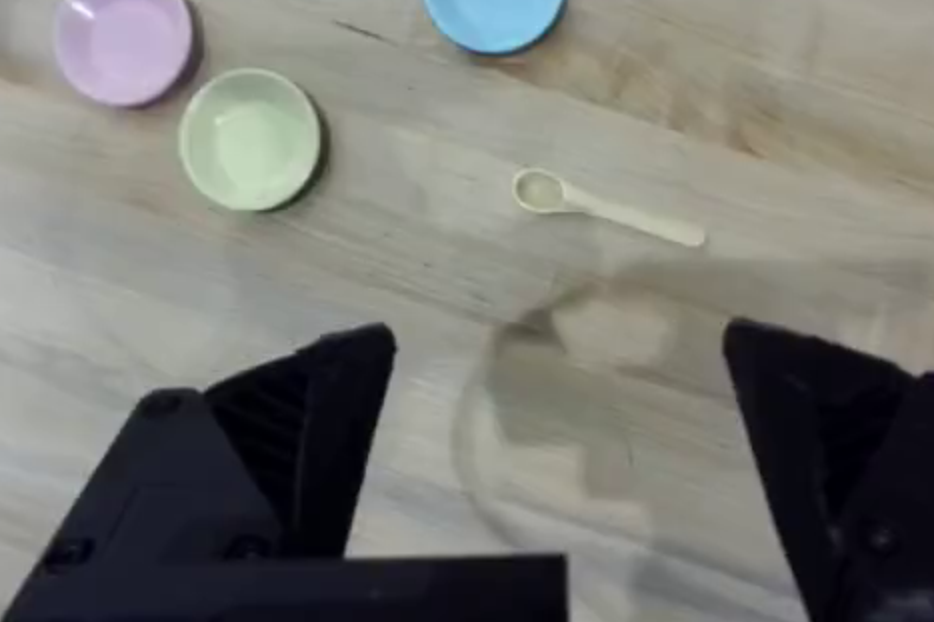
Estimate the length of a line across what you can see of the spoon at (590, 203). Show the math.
True span: about 11.0 cm
Opposite edges: (513, 184), (705, 232)
Apparent span = sqrt((705 - 513)^2 + (232 - 184)^2) = 198 px
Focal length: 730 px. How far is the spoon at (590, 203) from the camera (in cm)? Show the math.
Distance from the camera = focal length * true span / apparent span = 730 * 11.0 / 198 = 40.6 cm
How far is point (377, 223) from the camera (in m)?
0.41
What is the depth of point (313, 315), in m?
0.42
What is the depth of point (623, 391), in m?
0.41
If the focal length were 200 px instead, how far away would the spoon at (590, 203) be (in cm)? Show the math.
Distance from the camera = focal length * true span / apparent span = 200 * 11.0 / 198 = 11.1 cm
